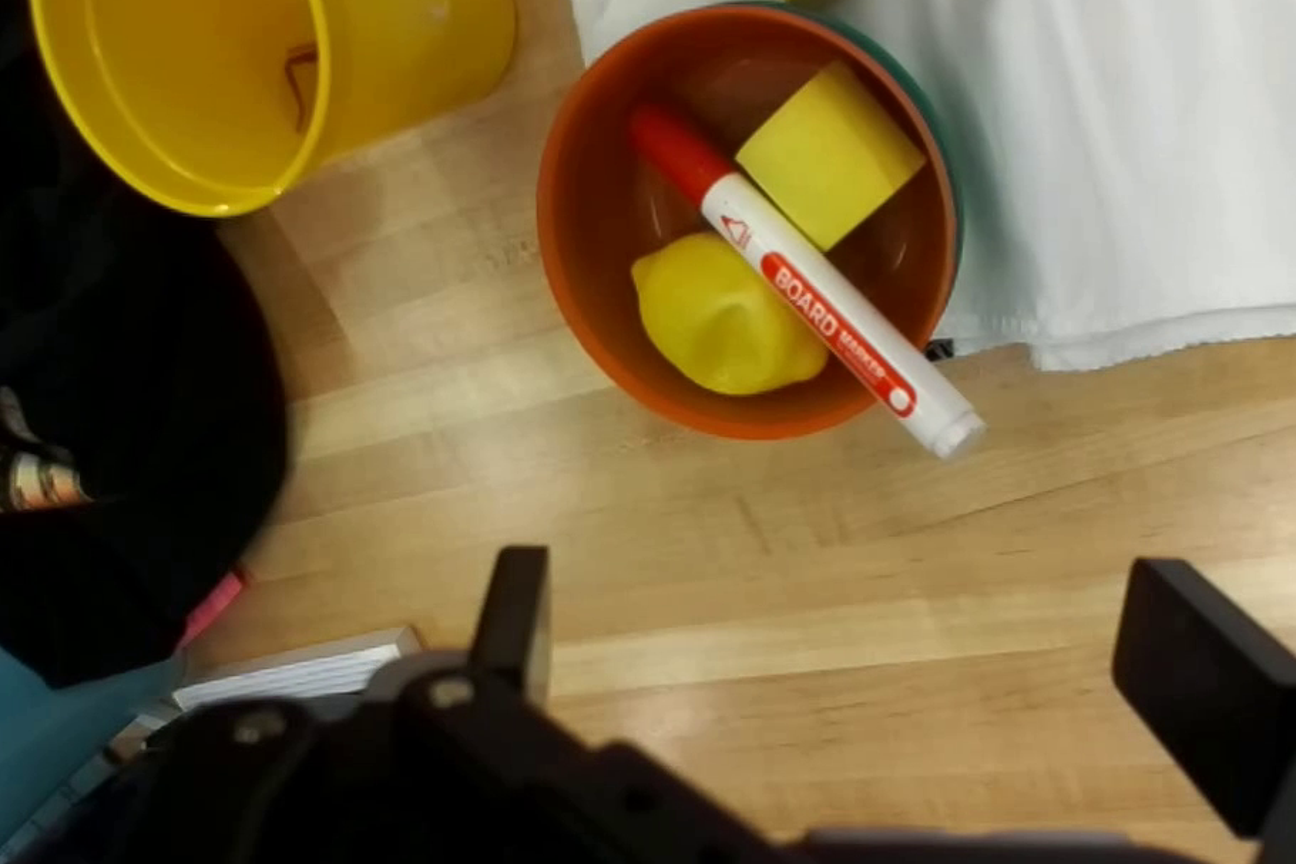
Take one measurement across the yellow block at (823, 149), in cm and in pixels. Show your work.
True size ≈ 3.6 cm
Opposite edges: (783, 104), (876, 209)
Size in pixels = √((876 − 783)² + (209 − 104)²) = 140 px
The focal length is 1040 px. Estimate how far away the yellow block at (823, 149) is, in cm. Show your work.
Depth = focal length × true size / size in pixels = 1040 × 3.6 / 140 = 26.7 cm
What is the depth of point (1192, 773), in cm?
14.0
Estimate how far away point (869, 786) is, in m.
0.43
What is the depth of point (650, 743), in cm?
45.9
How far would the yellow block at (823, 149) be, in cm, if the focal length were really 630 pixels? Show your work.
Depth = focal length × true size / size in pixels = 630 × 3.6 / 140 = 16.2 cm
